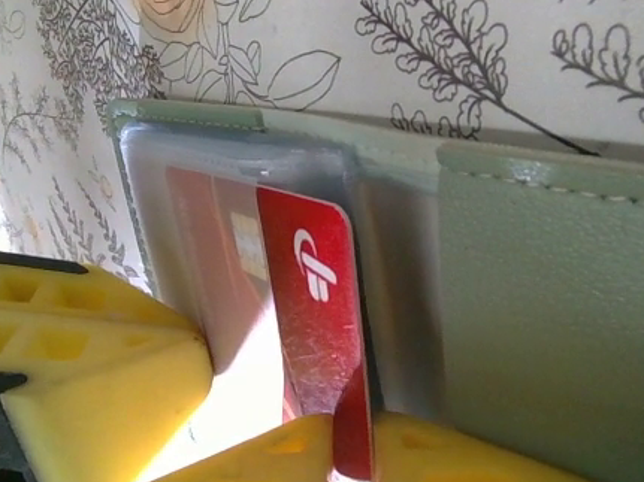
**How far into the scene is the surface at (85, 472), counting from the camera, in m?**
0.108

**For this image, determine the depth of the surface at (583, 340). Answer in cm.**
6.5

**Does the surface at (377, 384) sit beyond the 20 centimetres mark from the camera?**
No.

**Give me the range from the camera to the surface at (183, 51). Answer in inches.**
4.8

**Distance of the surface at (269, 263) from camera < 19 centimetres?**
Yes.

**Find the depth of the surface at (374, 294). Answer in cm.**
9.3

